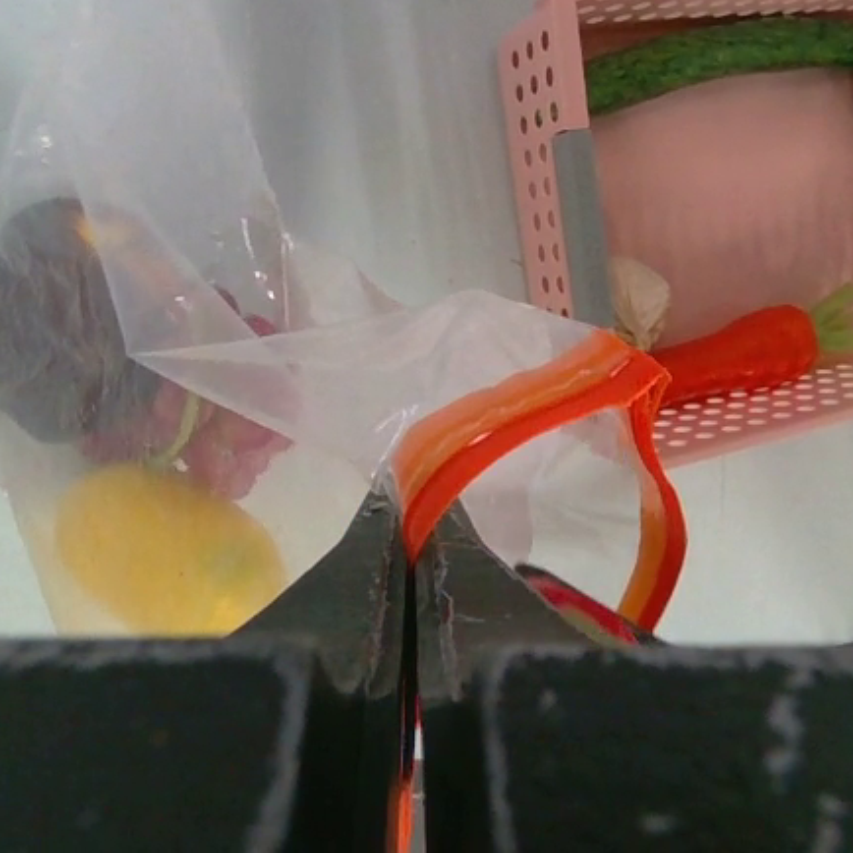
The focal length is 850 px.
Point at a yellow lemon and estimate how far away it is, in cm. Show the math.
Position in the image: (160, 543)
Edges: (116, 617), (210, 492)
Size in pixels = √((210 - 116)² + (617 - 492)²) = 156 px
True size ≈ 6.5 cm
Distance = focal length × true size / size in pixels = 850 × 6.5 / 156 = 35.4 cm
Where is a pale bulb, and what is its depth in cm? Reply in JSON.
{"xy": [637, 295], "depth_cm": 39.6}
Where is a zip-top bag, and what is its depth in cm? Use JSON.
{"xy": [158, 305], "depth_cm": 33.9}
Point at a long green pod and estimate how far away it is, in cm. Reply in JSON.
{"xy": [724, 56], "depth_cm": 41.7}
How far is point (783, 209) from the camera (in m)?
0.471
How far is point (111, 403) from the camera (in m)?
0.331
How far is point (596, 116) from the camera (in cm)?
41.1
